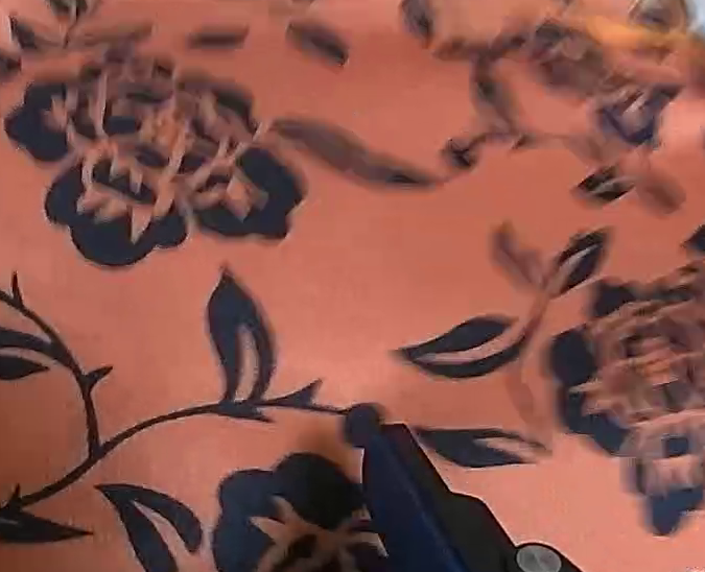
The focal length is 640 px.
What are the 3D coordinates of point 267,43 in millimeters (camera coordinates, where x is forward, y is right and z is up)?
(200, -25, 80)

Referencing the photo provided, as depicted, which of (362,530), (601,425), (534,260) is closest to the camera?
(362,530)

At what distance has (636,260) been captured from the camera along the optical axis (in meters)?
0.185

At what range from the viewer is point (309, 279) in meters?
0.153

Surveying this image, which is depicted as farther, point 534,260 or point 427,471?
point 534,260

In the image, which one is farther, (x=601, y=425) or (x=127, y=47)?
(x=127, y=47)

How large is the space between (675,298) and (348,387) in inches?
4.33

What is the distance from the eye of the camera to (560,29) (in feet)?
0.820

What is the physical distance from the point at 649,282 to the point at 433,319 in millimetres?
76

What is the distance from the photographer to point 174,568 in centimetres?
11.5

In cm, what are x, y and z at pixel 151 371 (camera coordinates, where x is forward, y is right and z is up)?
(13.2, -4.3, -1.9)

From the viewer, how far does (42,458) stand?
11.7 cm

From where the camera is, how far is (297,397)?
137mm

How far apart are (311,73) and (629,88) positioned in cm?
13.6

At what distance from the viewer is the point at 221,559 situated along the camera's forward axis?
0.387 ft

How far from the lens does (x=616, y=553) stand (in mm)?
136

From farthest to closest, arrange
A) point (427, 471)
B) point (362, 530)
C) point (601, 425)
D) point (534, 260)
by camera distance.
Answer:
point (534, 260) → point (601, 425) → point (362, 530) → point (427, 471)

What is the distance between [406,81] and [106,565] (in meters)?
0.168

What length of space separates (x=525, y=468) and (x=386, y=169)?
0.089 m

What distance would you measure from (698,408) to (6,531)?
6.83 inches

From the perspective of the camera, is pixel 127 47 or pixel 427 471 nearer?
pixel 427 471

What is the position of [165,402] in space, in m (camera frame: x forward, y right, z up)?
(0.130, -0.039, -0.025)

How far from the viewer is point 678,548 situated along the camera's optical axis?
14.1 centimetres
